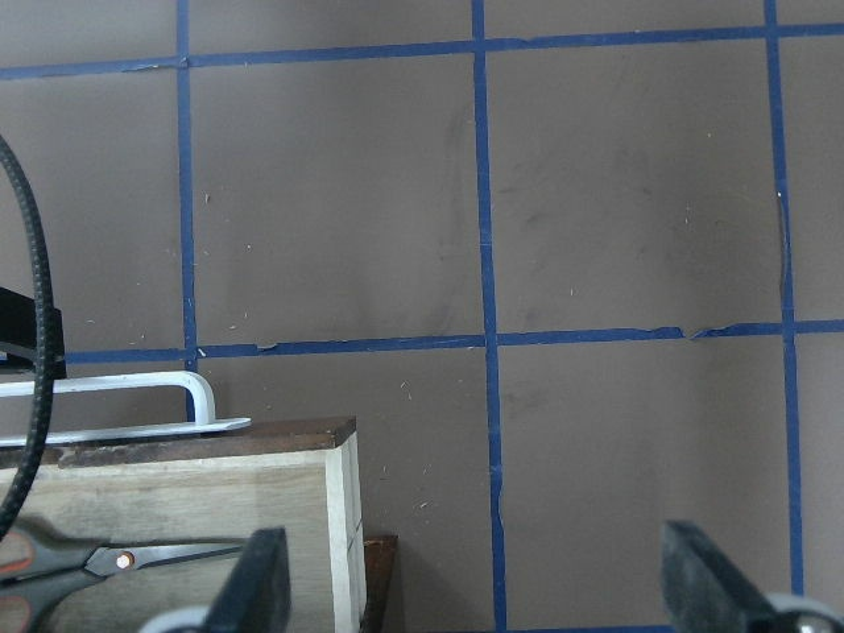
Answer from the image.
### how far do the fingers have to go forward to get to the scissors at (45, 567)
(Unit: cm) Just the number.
18.8

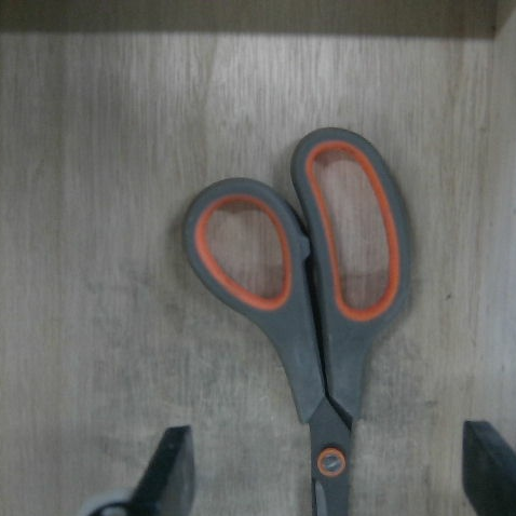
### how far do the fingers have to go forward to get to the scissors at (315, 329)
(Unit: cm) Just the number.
2.4

